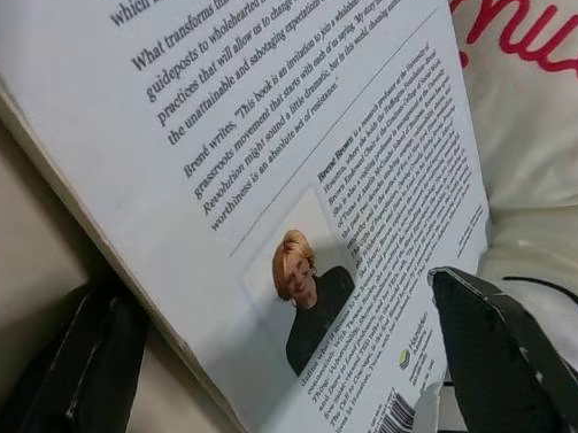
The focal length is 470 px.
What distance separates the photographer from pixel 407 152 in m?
0.158

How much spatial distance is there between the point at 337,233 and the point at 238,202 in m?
0.041

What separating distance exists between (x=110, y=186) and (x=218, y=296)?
0.102ft

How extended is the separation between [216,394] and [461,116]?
14.6 centimetres

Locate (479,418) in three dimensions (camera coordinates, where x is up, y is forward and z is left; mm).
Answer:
(-38, 89, -36)

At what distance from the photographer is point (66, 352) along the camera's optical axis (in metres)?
0.071

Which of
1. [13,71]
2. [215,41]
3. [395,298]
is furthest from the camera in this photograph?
[395,298]

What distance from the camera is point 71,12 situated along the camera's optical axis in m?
0.066

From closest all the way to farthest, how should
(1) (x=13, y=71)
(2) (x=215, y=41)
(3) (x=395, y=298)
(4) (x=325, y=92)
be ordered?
(1) (x=13, y=71)
(2) (x=215, y=41)
(4) (x=325, y=92)
(3) (x=395, y=298)

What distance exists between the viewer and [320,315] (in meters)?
0.124

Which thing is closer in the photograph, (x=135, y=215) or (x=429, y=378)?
(x=135, y=215)

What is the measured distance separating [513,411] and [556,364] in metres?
0.011

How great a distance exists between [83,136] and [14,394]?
4.0cm

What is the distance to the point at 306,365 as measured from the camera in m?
0.121

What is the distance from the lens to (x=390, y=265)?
0.154m

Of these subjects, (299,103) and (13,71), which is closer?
(13,71)

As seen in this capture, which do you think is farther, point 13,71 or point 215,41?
point 215,41

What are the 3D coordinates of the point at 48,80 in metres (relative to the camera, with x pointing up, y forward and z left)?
(0.020, 0.067, 0.035)

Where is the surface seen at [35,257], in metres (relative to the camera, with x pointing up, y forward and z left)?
(-0.007, 0.078, 0.044)

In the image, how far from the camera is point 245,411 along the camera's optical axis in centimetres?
10.6

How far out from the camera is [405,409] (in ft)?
0.547

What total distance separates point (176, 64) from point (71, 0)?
0.019 m

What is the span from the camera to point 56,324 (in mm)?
82
